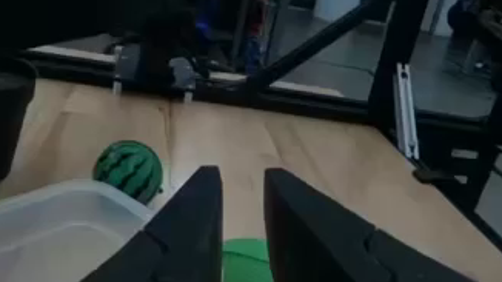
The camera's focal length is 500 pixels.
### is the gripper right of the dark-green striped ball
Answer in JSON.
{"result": true}

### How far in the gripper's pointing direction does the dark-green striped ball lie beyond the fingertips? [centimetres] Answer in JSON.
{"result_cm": 29.6}

